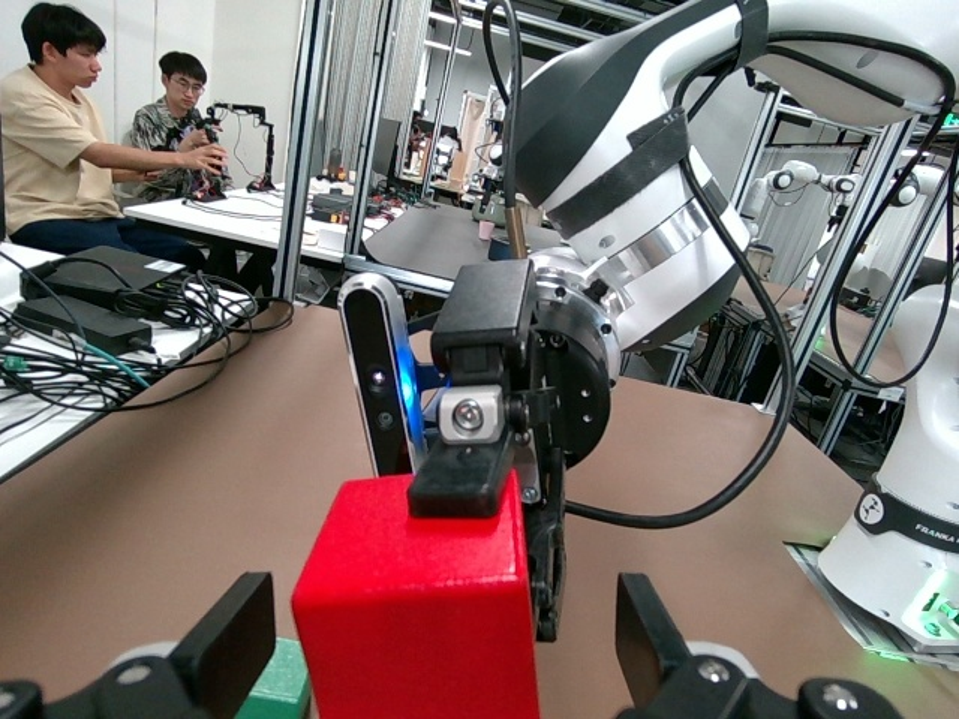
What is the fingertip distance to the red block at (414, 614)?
1.7 cm
